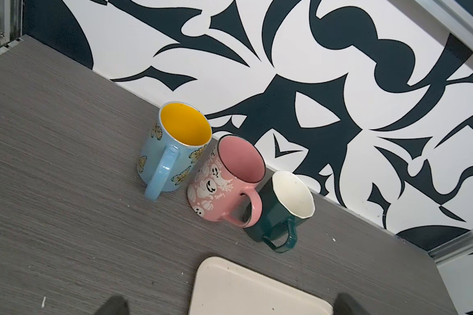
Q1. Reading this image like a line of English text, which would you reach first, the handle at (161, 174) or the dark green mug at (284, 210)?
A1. the handle

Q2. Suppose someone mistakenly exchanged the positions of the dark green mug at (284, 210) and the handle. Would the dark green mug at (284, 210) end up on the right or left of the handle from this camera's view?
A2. left

